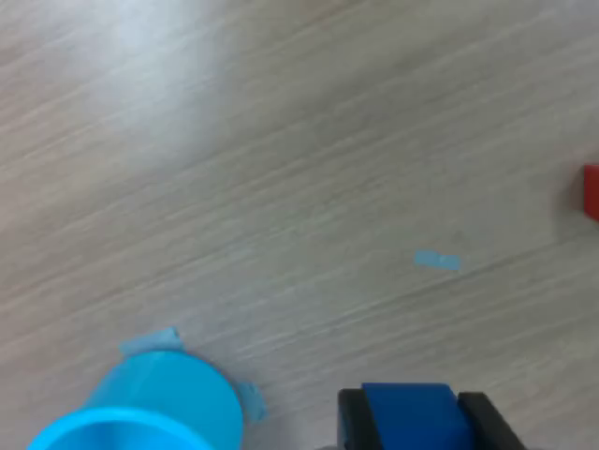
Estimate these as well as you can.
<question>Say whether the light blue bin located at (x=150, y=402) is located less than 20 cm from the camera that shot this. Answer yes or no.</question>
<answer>No.</answer>
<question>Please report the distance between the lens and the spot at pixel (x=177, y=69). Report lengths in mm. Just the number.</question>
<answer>277</answer>
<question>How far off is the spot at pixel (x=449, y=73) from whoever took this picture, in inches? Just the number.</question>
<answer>10.8</answer>
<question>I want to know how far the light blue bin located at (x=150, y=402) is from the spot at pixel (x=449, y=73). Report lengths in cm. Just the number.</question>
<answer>20.2</answer>
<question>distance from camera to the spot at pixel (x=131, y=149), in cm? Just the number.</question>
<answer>28.7</answer>
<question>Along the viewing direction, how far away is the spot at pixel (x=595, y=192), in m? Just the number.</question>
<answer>0.272</answer>
